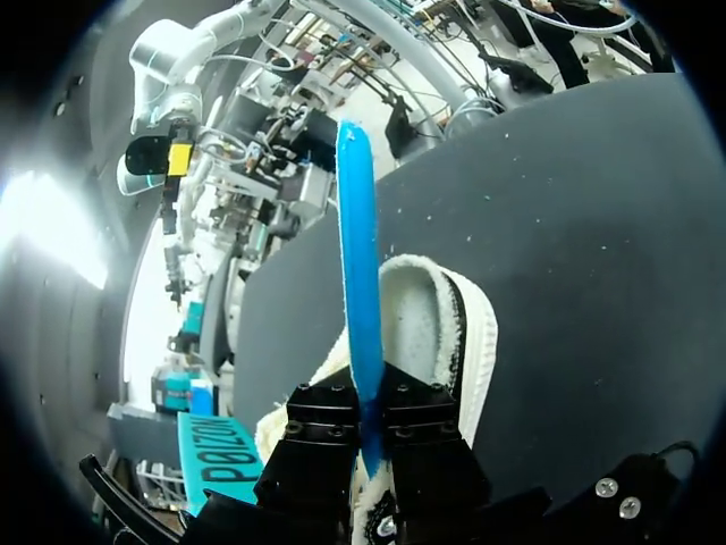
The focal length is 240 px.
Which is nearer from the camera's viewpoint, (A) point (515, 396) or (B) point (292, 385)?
(A) point (515, 396)

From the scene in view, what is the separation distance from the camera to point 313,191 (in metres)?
1.87

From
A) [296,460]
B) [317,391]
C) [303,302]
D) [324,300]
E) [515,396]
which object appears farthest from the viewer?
[303,302]

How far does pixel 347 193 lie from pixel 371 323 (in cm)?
4.4

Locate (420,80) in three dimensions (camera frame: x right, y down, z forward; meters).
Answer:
(0.470, -1.843, 1.620)

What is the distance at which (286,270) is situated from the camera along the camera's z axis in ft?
1.30

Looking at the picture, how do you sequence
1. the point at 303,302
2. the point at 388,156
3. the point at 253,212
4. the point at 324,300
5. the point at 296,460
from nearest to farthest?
the point at 296,460
the point at 324,300
the point at 303,302
the point at 388,156
the point at 253,212

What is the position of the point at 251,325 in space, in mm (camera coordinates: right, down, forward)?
(-266, 104, 487)

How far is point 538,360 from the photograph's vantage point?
4.13 inches

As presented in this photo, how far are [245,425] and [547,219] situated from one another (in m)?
0.59

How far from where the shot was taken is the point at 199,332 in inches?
84.58

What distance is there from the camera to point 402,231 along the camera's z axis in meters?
0.21

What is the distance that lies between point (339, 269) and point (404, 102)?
38.80 inches

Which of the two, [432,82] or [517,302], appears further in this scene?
[432,82]

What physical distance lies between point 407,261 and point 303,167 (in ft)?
7.13

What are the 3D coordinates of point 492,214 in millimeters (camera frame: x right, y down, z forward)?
(88, -46, 151)

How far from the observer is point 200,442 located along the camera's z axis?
262 millimetres

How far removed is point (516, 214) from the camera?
0.14m

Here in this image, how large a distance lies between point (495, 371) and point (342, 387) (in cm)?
9.5

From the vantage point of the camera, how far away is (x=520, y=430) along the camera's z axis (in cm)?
9.7

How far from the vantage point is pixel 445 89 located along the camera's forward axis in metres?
0.65

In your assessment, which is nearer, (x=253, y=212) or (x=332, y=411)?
(x=332, y=411)

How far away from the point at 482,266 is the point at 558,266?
0.174 ft
